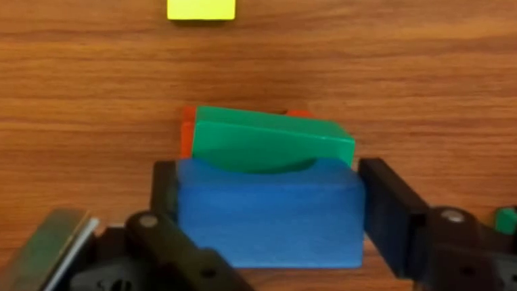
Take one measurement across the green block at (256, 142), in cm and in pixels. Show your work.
Actual size ≈ 5.8 cm
Edges: (192, 135), (354, 153)
Size in the image = sqrt((354 - 192)^2 + (153 - 135)^2) = 163 px
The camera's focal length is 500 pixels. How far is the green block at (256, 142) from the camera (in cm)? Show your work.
Depth = focal length * actual size / size in the image = 500 * 5.8 / 163 = 17.8 cm
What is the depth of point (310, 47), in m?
0.24
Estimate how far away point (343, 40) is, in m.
0.23
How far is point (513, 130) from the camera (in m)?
0.24
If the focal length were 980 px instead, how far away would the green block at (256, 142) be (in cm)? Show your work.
Depth = focal length * actual size / size in the image = 980 * 5.8 / 163 = 34.9 cm
